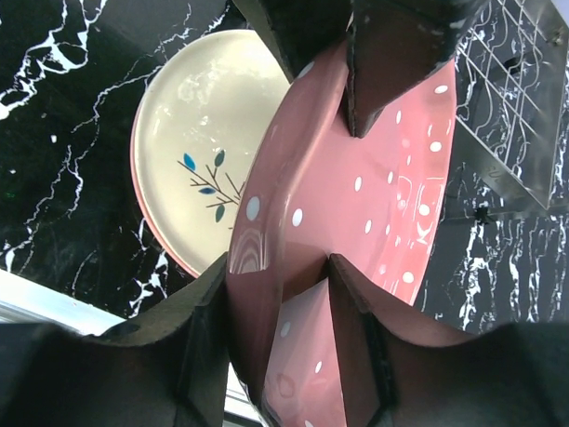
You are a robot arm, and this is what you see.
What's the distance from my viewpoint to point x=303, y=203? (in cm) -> 12
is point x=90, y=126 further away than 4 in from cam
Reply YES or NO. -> YES
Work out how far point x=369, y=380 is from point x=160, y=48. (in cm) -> 27
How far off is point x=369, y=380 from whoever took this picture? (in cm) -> 7
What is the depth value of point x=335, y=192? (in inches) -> 5
